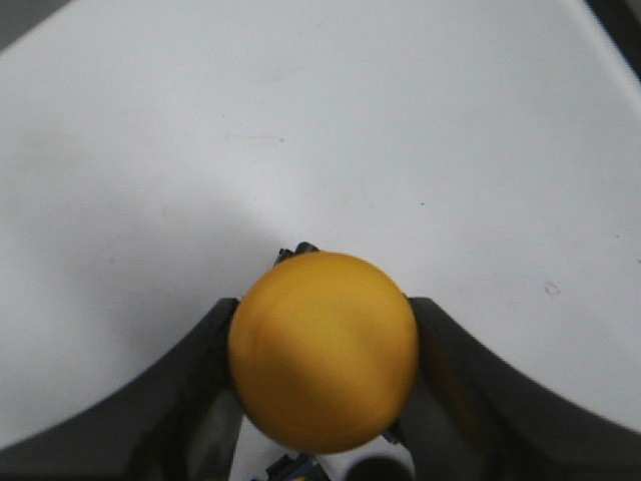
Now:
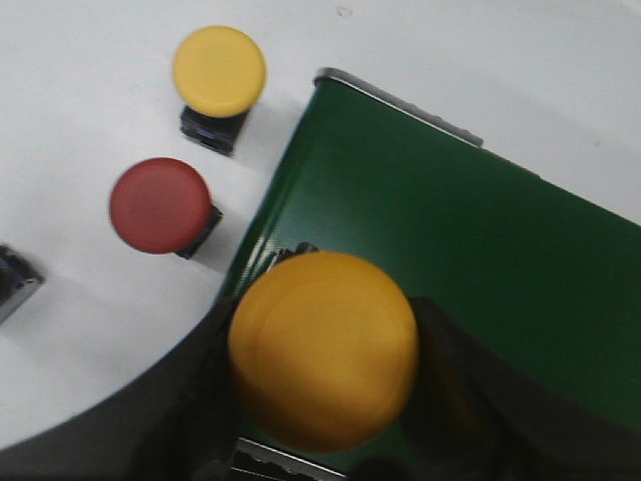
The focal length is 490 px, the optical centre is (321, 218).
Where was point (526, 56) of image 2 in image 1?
out of view
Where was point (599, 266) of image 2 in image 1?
out of view
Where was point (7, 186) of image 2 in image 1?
[96, 397]
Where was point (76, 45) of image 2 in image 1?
[254, 236]
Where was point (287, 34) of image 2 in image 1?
[489, 300]
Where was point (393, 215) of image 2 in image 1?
out of view
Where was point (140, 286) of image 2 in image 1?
out of view
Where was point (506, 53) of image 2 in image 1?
out of view
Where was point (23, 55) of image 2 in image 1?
[186, 227]
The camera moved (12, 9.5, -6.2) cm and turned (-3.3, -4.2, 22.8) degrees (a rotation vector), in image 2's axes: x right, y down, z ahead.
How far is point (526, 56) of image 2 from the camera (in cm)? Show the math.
Match in image 1: out of view, so can't triangulate
Estimated depth ≈ 31.3 cm
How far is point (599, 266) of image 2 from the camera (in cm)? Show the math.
Match in image 1: out of view, so can't triangulate
Estimated depth ≈ 22.9 cm
